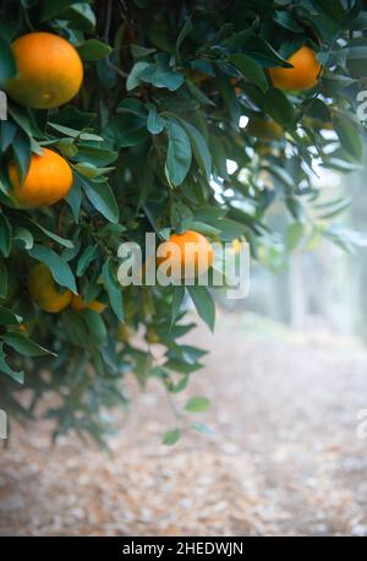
Is the orange fruit at pixel (44,71) more than 4 cm in width? Yes or no?
=> Yes.
How long is the green leaf at pixel (177,153), measured along its longest visible side?
=> 6.6 cm.
Is the orange fruit at pixel (44,71) or the green leaf at pixel (177,153) the nearer one?
=> The orange fruit.
Find the distance between the green leaf at pixel (177,153) and the orange fruit at pixel (44,71).
=> 18.9 cm.
